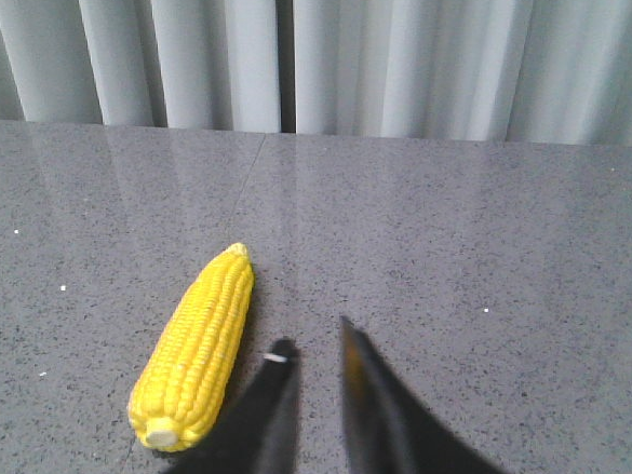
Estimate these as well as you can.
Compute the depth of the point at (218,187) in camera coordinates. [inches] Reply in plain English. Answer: The depth of the point at (218,187) is 22.5 in.
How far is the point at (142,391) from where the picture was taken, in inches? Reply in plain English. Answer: From the lens, the point at (142,391) is about 11.5 in away.
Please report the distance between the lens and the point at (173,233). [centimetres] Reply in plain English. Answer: The point at (173,233) sits 49.6 cm from the camera.
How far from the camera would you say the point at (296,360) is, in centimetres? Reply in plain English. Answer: In camera coordinates, the point at (296,360) has a depth of 10.2 cm.
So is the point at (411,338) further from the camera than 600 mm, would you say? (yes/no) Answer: No.
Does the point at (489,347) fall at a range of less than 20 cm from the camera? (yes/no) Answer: No.
